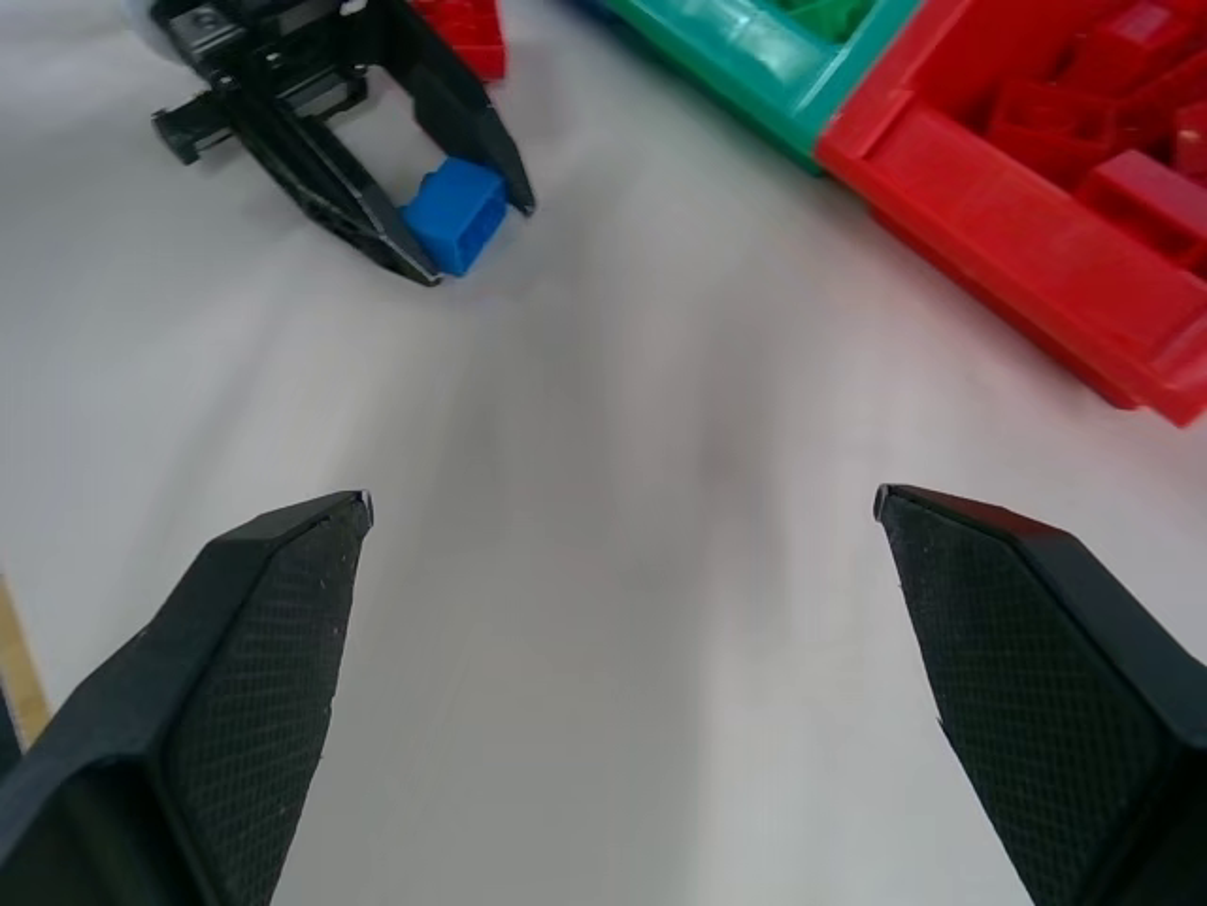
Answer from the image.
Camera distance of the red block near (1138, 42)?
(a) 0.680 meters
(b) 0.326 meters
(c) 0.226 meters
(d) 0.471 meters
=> c
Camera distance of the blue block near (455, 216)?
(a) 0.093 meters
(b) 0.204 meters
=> b
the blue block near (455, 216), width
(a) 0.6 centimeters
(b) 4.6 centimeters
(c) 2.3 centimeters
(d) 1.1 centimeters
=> c
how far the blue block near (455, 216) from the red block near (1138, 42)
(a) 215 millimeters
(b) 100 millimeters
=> a
